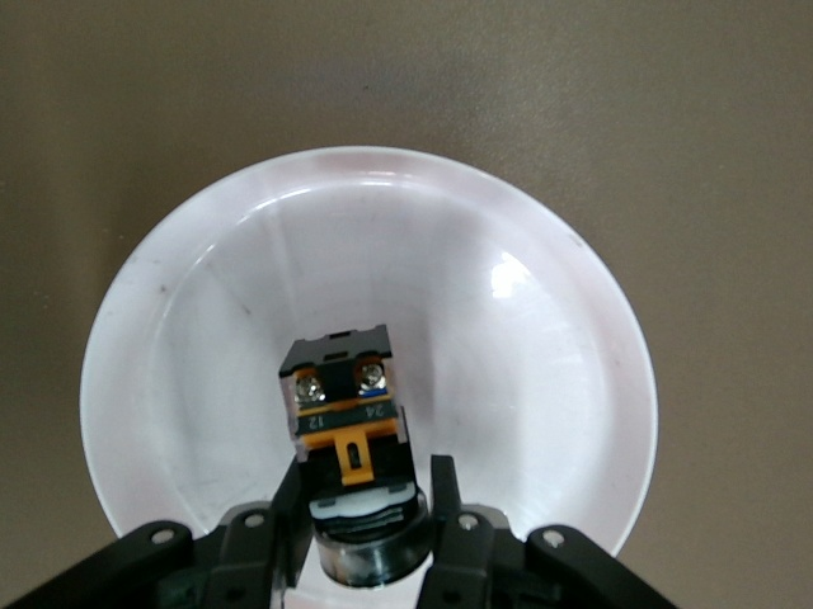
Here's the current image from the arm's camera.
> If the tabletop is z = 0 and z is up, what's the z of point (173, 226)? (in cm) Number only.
1.7
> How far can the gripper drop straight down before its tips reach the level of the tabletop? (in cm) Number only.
1.6
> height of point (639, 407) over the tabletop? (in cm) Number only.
1.5
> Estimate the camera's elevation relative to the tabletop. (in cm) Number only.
16.1
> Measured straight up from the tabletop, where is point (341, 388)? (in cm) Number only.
4.7
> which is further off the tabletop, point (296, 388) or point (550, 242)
point (296, 388)
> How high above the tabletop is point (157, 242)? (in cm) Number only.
1.7
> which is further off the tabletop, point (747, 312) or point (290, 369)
point (290, 369)
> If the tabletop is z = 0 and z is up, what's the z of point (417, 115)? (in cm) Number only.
0.0
